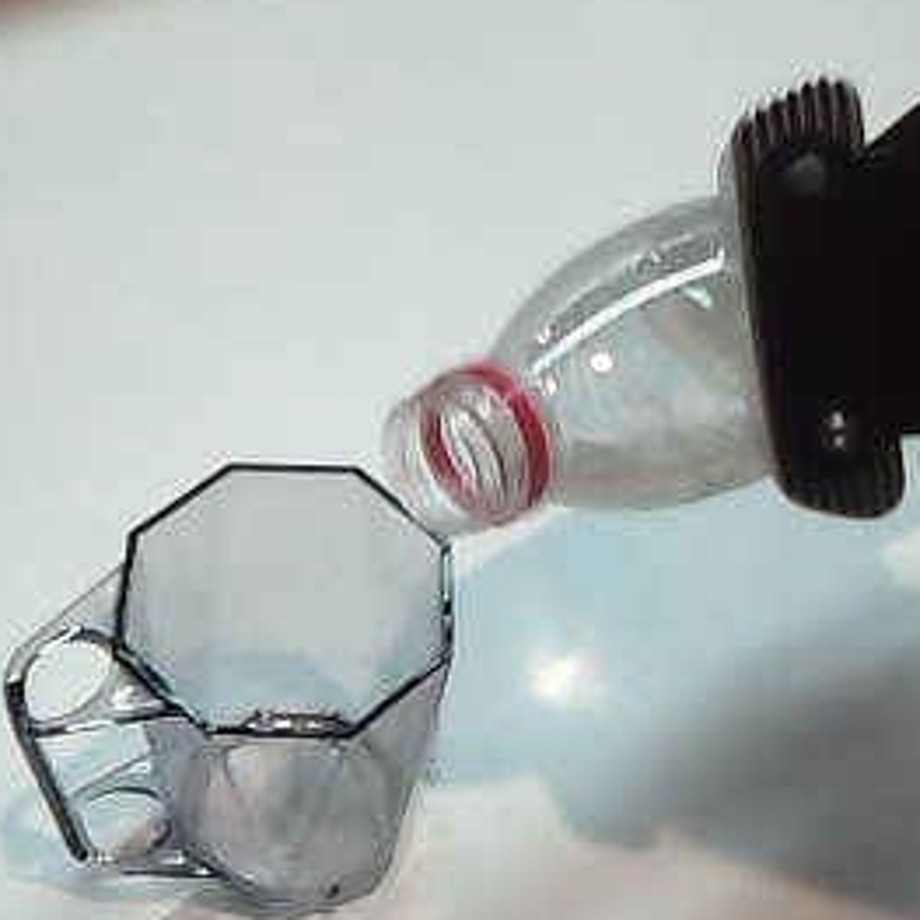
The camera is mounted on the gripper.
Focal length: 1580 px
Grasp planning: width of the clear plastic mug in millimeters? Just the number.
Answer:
91
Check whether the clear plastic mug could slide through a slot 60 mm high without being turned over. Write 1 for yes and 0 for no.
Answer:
0
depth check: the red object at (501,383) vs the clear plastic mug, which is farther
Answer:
clear plastic mug
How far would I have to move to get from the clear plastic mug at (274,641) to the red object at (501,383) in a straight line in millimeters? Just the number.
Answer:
147
